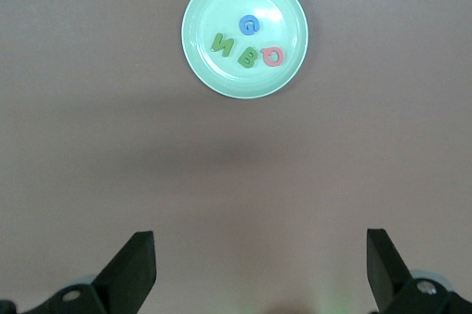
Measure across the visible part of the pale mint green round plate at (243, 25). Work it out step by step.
Actual size ≈ 19.7 cm
Opposite edges: (182, 34), (308, 34)
Size in pixels = 308 − 182 = 126 px
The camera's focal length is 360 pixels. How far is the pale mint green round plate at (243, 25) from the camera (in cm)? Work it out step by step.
Distance = focal length × actual size ÷ size in pixels = 360 × 19.7 ÷ 126 = 56.3 cm
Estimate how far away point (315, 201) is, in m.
0.641
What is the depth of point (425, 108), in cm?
61.0
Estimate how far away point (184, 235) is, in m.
0.654
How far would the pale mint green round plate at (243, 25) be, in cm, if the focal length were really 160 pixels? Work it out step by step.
Distance = focal length × actual size ÷ size in pixels = 160 × 19.7 ÷ 126 = 25.0 cm
